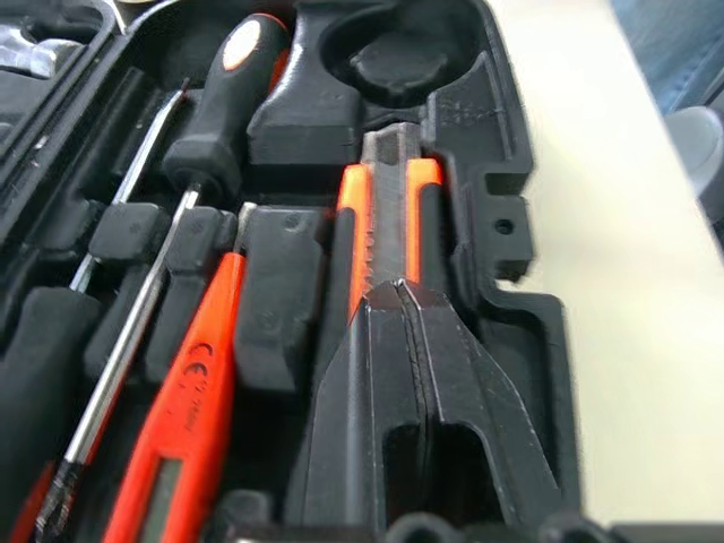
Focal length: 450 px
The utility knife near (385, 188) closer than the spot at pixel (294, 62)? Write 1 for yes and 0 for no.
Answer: 1
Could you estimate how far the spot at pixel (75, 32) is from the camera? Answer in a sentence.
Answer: It's roughly 7 inches from the lens.
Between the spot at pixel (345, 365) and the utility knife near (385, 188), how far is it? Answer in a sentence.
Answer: The distance is about 3 inches.
